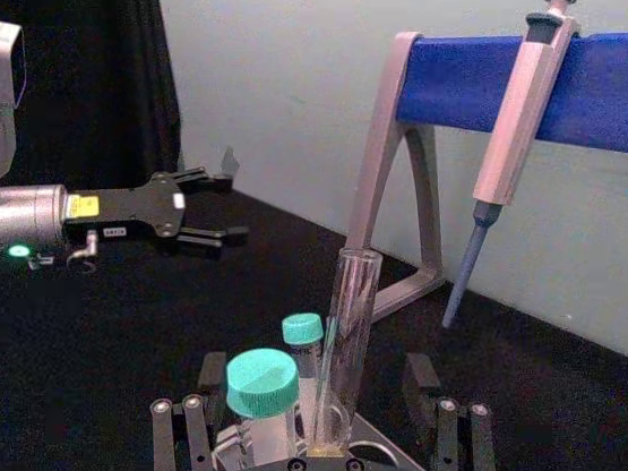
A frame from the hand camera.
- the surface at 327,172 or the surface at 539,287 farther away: The surface at 327,172
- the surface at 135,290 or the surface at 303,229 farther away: The surface at 303,229
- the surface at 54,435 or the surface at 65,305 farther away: The surface at 65,305
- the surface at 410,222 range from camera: 569 millimetres
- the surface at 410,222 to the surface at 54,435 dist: 431 millimetres
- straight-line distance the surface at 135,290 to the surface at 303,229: 267 millimetres
